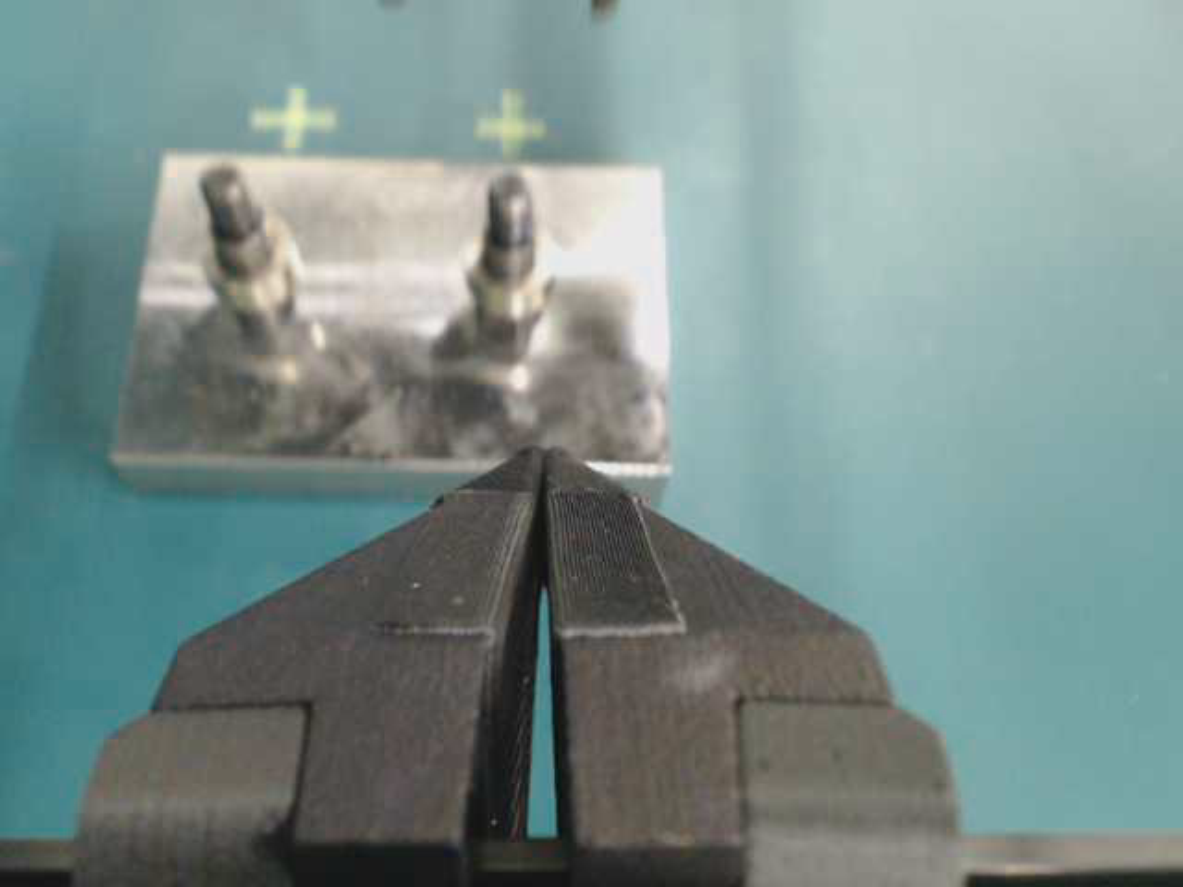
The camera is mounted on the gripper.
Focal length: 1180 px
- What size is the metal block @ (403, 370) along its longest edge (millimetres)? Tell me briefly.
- The maximum extent of the metal block @ (403, 370) is roughly 149 mm.
